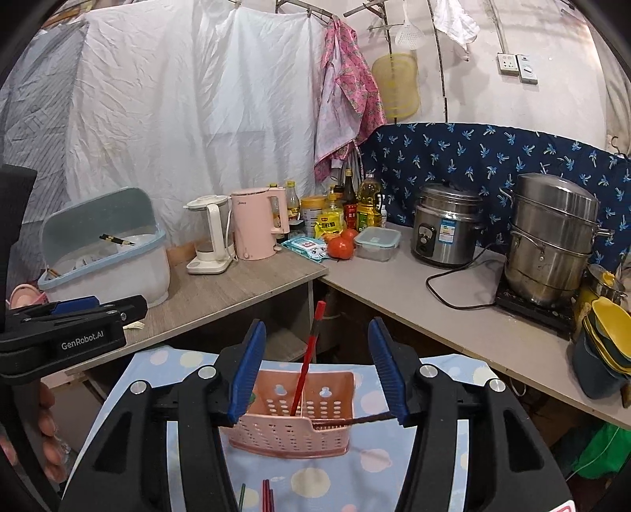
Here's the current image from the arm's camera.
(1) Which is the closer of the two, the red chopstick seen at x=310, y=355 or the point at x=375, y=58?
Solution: The red chopstick seen at x=310, y=355 sits closer.
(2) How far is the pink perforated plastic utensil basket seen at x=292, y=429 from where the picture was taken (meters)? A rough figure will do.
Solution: 0.23 m or so.
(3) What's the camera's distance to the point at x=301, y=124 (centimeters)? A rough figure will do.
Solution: 95 cm, roughly.
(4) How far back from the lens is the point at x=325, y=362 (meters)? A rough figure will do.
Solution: Estimated at 1.03 m.
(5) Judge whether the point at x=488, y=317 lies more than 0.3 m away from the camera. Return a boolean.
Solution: True
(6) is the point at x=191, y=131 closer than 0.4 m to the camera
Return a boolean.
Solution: False
